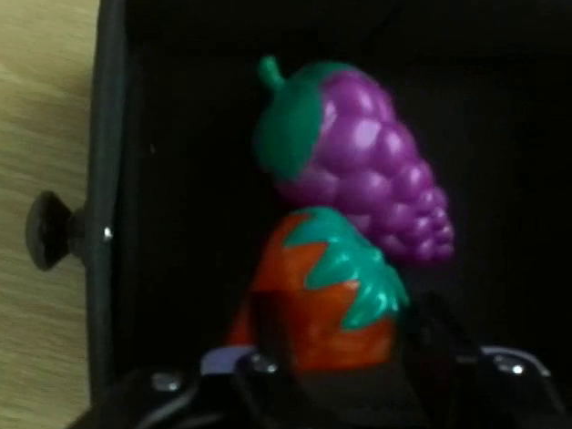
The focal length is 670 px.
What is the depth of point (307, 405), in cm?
10.6
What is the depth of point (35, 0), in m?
0.231
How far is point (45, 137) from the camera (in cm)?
23.1
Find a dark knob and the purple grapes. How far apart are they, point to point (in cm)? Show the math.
Dark knob: at (49, 229), depth ≈ 19.7 cm
Purple grapes: at (367, 151), depth ≈ 18.4 cm
Difference across the image ≈ 9.3 cm
Depth difference = 19.7 - 18.4 = 1.3 cm
Total distance = sqrt(difference across the image^2 + depth difference^2) = sqrt(9.3^2 + 1.3^2) = 9.4 cm
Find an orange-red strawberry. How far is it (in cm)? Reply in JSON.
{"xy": [327, 299], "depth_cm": 16.4}
